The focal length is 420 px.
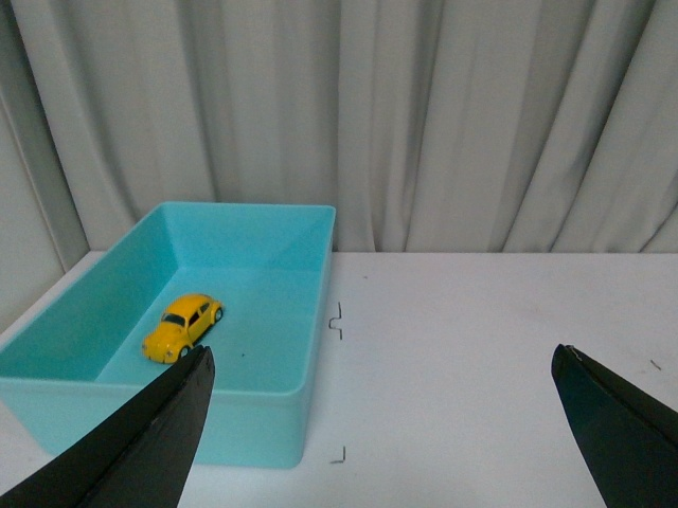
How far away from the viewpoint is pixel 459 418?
1.293 feet

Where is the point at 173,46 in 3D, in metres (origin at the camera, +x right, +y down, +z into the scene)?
(-0.180, -0.233, 0.456)

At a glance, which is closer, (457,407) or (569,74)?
(457,407)

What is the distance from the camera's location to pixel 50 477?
6.2 centimetres

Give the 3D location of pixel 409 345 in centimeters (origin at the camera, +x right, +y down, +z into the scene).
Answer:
(8.0, 9.7, 48.0)

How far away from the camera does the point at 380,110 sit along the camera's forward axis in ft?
1.594

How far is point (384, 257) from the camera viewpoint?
0.642 meters

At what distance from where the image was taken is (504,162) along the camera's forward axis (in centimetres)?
51.9

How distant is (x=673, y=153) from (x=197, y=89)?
56.9 centimetres

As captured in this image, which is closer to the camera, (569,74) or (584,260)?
(569,74)

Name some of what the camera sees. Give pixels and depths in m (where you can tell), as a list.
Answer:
- turquoise bin (307, 318)
- yellow beetle toy (183, 327): 0.432 m

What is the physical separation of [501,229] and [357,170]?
22.6 centimetres

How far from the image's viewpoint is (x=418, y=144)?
0.521 metres

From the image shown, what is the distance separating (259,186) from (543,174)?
0.366 meters

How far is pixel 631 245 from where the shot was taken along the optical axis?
599 millimetres

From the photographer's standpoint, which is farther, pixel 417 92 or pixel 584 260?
pixel 584 260

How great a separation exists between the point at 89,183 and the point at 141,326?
0.658 ft

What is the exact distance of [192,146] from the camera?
0.513 m
